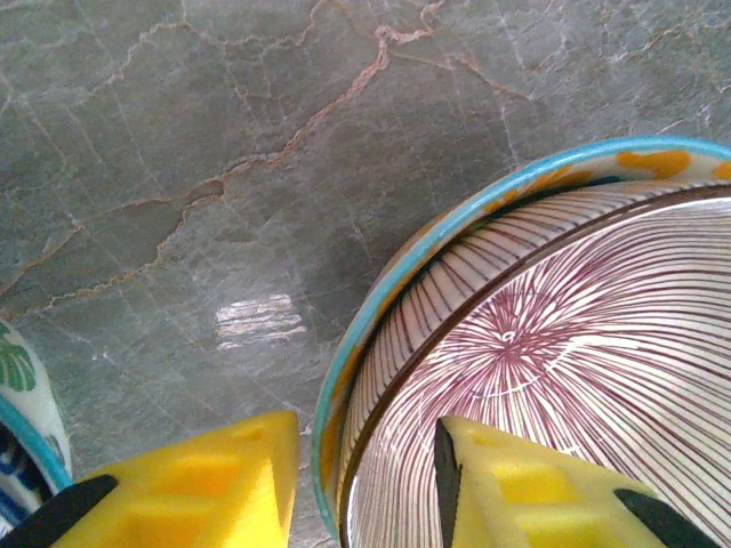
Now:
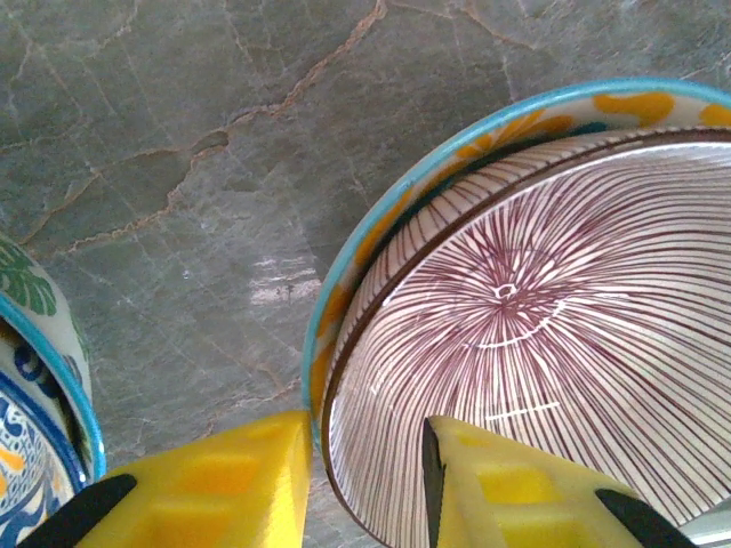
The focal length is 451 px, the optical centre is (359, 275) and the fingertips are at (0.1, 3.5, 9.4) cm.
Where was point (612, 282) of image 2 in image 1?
[614, 321]
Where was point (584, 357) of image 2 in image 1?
[591, 400]
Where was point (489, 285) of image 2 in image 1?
[492, 331]
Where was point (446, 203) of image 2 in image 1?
[465, 266]
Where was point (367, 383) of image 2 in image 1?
[377, 441]
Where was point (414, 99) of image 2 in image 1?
[415, 147]
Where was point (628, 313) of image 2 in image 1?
[633, 352]
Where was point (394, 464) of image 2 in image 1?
[407, 531]
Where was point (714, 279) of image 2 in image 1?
[716, 316]
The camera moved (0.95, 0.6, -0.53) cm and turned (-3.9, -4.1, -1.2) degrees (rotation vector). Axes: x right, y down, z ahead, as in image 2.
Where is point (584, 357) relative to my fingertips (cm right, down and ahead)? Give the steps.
Same point in image 1: (591, 400)
Lens distortion: small
Without the rotation = (591, 400) rotated by (3.9, 4.1, 1.2) degrees = (627, 377)
Disparity in x = 627 - 584 = 43 px
Pixels from centre = 627 - 359 = 268 px
Depth = (focal length × move right - pixels from centre × move ahead) / disparity = (451 × 0.95 - 268 × (-0.53)) / 43 = (428.45 - (-142.04)) / 43 = 570.49 / 43 = 13.3 cm
Right of the camera = (x - centre x) × depth / focal length = (584 - 359) × 13.3 / 451 = 6.6 cm
Down from the camera = (y - centre y) × depth / focal length = (357 - 275) × 13.3 / 451 = 2.4 cm
From the fingertips = (right, down, depth) - fingertips = (6.6, 2.4, 13.3) - (0.1, 3.5, 9.4) = (6.5, -1.1, 3.9) cm
Is that point where the fingertips would close? no
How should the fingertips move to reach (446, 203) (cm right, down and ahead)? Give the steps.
Same point in image 1: (465, 266)
Lens distortion: small
Without the rotation = (465, 266) rotated by (3.9, 4.1, 1.2) degrees = (501, 237)
Disparity in x = 501 - 446 = 55 px
Pixels from centre = 501 - 359 = 142 px
Depth = (focal length × move right - pixels from centre × move ahead) / disparity = (451 × 0.95 - 142 × (-0.53)) / 55 = (428.45 - (-75.26)) / 55 = 503.71 / 55 = 9.2 cm
Right of the camera = (x - centre x) × depth / focal length = (446 - 359) × 9.2 / 451 = 1.8 cm
Down from the camera = (y - centre y) × depth / focal length = (203 - 275) × 9.2 / 451 = -1.5 cm
From the fingertips = (right, down, depth) - fingertips = (1.8, -1.5, 9.2) - (0.1, 3.5, 9.4) = (1.7, -5.0, -0.2) cm
Is that point where the fingertips would close? no
